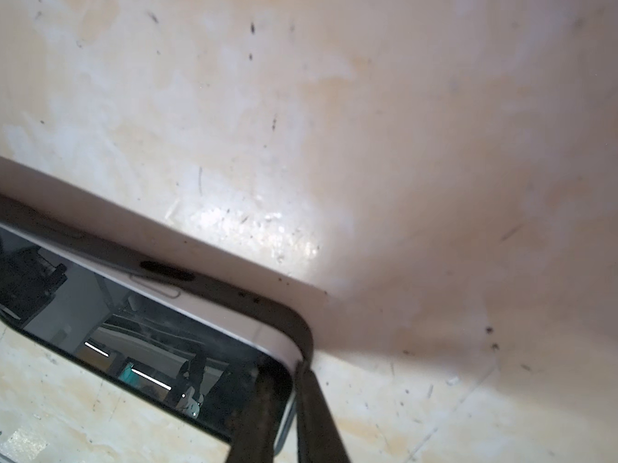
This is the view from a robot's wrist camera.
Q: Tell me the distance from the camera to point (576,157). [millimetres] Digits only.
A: 65
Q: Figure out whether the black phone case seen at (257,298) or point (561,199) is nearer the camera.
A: point (561,199)
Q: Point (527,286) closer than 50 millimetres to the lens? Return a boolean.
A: False
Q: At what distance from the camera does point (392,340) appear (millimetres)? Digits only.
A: 97
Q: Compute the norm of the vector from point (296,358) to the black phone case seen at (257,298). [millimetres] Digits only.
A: 21
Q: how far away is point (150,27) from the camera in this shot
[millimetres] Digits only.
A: 73
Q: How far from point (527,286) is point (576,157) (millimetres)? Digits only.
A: 30
